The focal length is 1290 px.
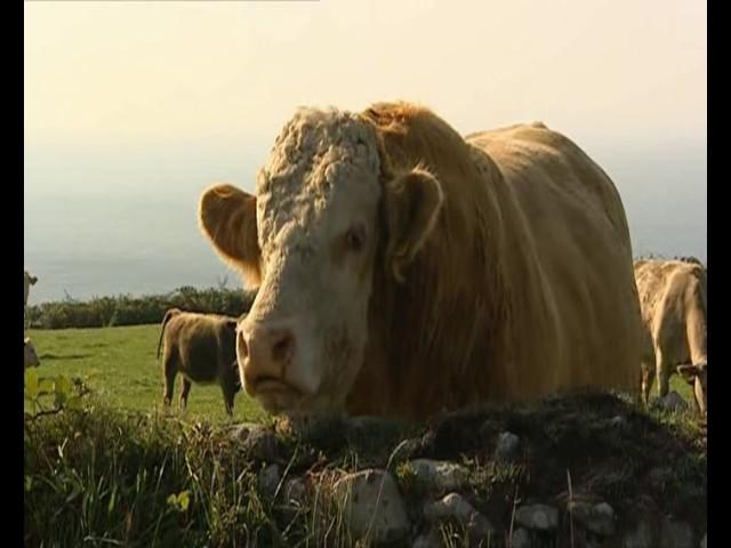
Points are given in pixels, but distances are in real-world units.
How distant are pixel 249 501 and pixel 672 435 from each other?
169 cm

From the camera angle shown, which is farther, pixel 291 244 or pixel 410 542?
pixel 291 244

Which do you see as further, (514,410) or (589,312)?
(589,312)

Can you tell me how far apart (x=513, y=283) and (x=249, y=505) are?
2.80 metres

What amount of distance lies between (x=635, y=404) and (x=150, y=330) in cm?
2831

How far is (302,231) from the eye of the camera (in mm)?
6047

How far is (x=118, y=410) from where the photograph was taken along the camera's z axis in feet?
17.7

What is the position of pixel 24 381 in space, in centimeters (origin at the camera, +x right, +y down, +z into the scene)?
(-132, 42, 496)

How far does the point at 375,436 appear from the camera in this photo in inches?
199

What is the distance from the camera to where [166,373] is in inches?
711

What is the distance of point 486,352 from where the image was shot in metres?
6.79

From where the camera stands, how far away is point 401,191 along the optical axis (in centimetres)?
641

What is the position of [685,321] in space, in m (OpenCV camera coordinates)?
(4.42, 0.65, 17.75)

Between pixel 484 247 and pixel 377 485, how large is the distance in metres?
2.45

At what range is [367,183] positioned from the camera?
639 centimetres

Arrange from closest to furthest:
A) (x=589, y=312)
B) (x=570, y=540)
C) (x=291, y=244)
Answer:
(x=570, y=540)
(x=291, y=244)
(x=589, y=312)

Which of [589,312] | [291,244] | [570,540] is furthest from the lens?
[589,312]

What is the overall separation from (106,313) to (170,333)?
58.8ft

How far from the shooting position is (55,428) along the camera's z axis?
17.0ft

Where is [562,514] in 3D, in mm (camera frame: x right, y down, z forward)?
(702, 857, 4586)

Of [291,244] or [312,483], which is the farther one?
[291,244]

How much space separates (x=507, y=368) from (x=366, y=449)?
2.04m

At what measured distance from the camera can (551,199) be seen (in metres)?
8.84
